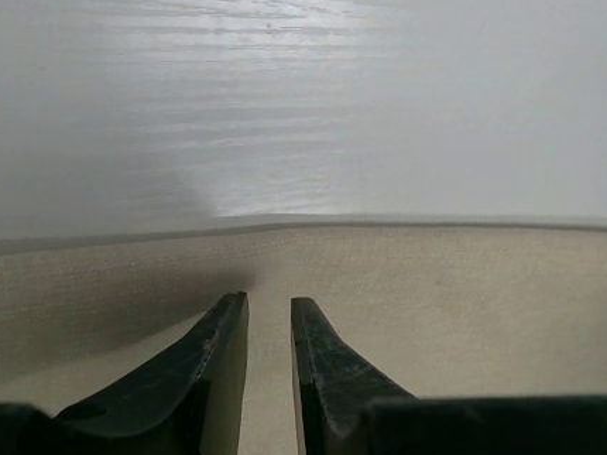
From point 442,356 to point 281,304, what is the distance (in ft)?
0.296

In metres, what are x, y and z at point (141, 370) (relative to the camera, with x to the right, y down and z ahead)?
(-0.027, 0.024, 0.090)

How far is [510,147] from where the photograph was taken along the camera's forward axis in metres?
0.207

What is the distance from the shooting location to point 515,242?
0.747 feet

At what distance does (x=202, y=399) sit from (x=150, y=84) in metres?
0.084

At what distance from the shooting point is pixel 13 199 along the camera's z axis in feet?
0.418

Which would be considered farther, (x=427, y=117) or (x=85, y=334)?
(x=427, y=117)

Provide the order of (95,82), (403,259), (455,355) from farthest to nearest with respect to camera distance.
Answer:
1. (455,355)
2. (403,259)
3. (95,82)

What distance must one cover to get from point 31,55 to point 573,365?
0.950 feet

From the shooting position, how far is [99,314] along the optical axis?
0.489ft

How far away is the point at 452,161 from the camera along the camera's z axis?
19.4 cm

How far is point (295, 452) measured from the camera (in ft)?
0.685

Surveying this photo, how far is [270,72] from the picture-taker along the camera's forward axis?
148 mm

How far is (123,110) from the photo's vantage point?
13.3 cm

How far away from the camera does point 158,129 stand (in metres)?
0.139

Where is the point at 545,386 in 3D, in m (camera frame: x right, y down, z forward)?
(0.126, 0.083, 0.287)

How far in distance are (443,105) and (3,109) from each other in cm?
12.9

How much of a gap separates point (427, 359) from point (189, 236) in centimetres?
12.2

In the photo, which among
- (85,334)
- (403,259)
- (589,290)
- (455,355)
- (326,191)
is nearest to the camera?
(85,334)

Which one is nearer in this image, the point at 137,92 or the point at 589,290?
the point at 137,92

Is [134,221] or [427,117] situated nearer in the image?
[134,221]

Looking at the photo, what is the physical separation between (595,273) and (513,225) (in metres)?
0.073

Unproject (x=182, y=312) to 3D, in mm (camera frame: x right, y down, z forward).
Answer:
(-35, 25, 160)
